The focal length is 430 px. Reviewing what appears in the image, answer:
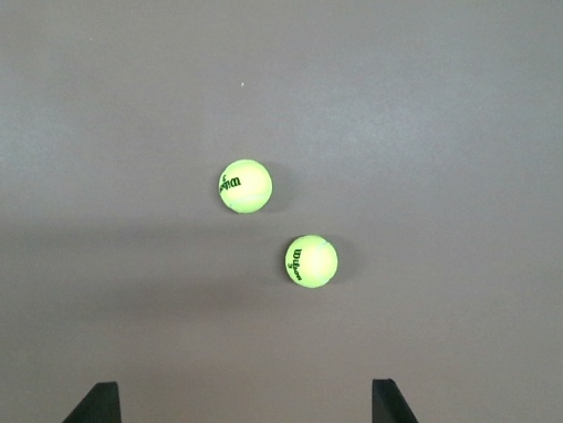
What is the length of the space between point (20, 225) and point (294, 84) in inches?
16.99

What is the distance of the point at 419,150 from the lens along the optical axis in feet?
1.90

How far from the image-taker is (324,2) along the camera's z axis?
56.5cm

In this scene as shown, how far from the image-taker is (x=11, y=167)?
590 millimetres

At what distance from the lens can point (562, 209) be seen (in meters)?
0.58

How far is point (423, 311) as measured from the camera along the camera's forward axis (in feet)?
1.97

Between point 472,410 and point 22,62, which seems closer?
point 22,62

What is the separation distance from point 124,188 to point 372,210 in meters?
0.34

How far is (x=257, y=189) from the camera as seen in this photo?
1.735 ft

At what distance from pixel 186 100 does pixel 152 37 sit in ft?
0.30

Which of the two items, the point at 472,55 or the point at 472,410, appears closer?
the point at 472,55

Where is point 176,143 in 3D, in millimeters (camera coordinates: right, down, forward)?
(-143, -92, 584)

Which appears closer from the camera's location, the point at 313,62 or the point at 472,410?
the point at 313,62

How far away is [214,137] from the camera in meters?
0.58

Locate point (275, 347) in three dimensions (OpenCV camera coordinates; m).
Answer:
(-0.008, 0.196, 0.610)

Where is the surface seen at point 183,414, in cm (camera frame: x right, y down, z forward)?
(-14.7, 30.4, 62.1)

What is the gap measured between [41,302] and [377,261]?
48.8 centimetres

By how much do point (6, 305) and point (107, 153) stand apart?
0.27 m

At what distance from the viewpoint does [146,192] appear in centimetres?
59.1

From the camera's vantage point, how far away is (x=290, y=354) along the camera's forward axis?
61.1cm

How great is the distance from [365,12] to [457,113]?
0.584ft
